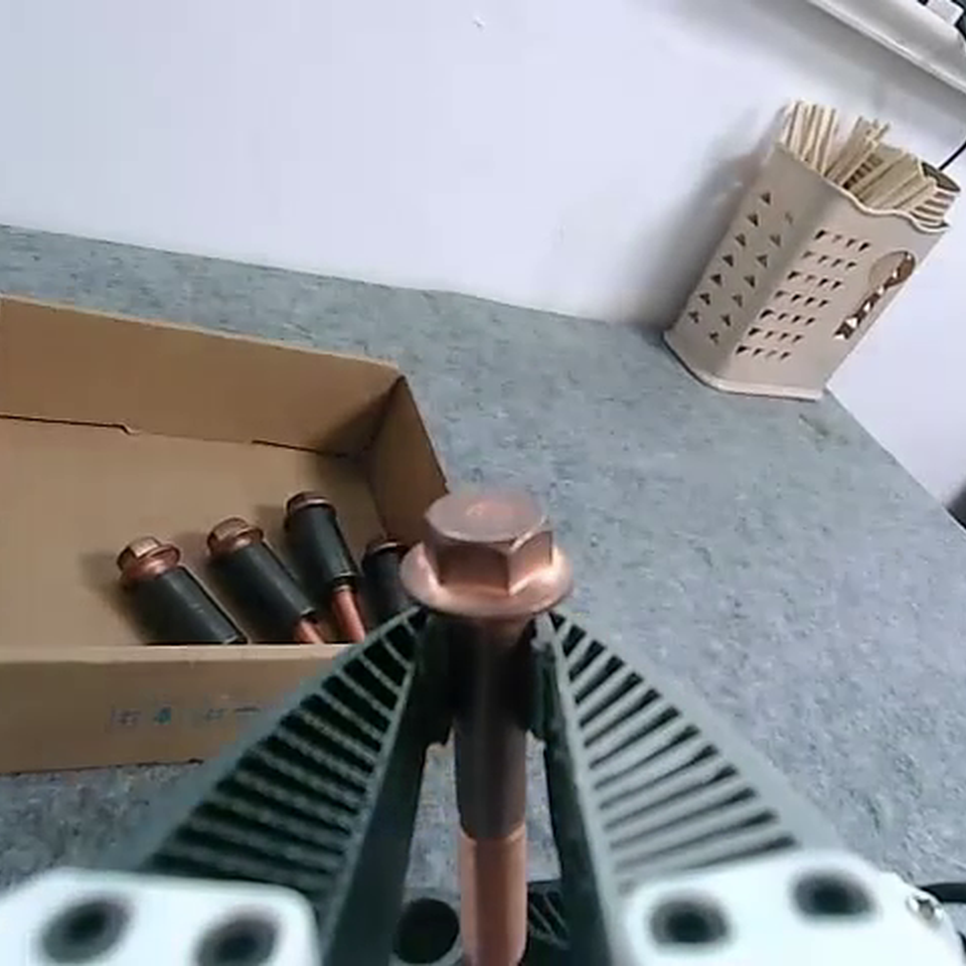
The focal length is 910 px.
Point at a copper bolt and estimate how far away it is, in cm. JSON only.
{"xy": [488, 568], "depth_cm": 11.7}
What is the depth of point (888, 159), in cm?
62.6
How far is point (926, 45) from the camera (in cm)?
59.2
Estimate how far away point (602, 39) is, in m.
0.50
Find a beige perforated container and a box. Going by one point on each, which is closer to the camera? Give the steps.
Beige perforated container: at (803, 270), depth: about 60.5 cm
Box: at (125, 427), depth: about 35.5 cm
Comparison: 35.5 < 60.5
Answer: box
